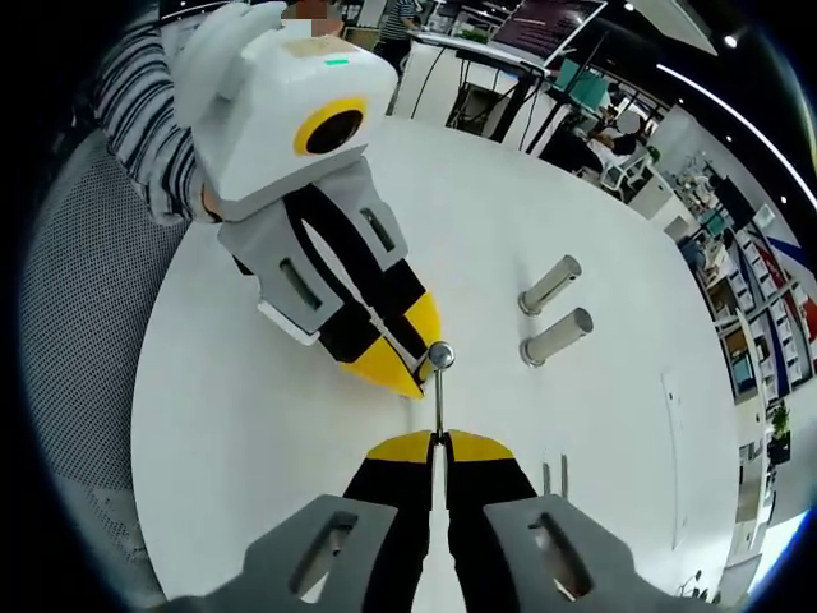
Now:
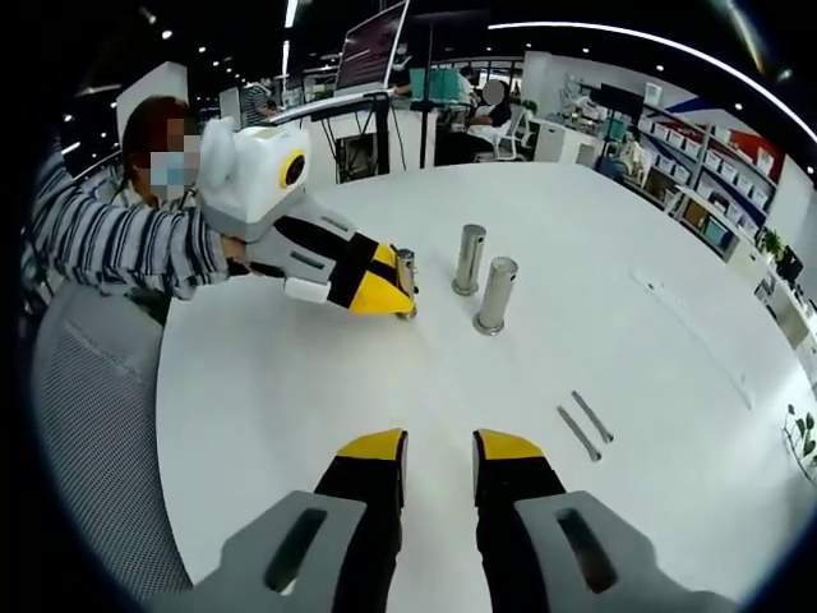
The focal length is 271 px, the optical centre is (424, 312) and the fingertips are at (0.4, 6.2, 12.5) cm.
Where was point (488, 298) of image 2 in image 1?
[549, 335]
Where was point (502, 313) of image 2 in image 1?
[550, 354]
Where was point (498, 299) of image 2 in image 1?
[557, 342]
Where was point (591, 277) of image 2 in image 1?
[632, 359]
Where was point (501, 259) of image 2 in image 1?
[582, 312]
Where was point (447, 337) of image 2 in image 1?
[489, 349]
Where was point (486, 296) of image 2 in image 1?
[547, 332]
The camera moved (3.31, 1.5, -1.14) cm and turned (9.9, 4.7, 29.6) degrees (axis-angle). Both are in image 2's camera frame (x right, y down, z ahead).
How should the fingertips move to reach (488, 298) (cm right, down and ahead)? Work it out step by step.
In image 1: (549, 335)
Lens distortion: too large to triangulate
Depth: about 19.7 cm
Right of the camera = (x - centre x) * depth / focal length = (488 - 424) * 19.7 / 271 = 4.7 cm
Down from the camera = (y - centre y) * depth / focal length = (298 - 312) * 19.7 / 271 = -1.0 cm
From the fingertips = (right, down, depth) - fingertips = (4.7, -1.0, 19.7) - (0.4, 6.2, 12.5) = (4.3, -7.2, 7.2) cm
Would the fingertips close on that exact spot? no
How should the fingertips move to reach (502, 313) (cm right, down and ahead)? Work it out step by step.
In image 1: (550, 354)
Lens distortion: too large to triangulate
Depth: about 20.5 cm
Right of the camera = (x - centre x) * depth / focal length = (502 - 424) * 20.5 / 271 = 5.9 cm
Down from the camera = (y - centre y) * depth / focal length = (313 - 312) * 20.5 / 271 = 0.1 cm
From the fingertips = (right, down, depth) - fingertips = (5.9, 0.1, 20.5) - (0.4, 6.2, 12.5) = (5.5, -6.1, 8.0) cm
Would the fingertips close on that exact spot? no
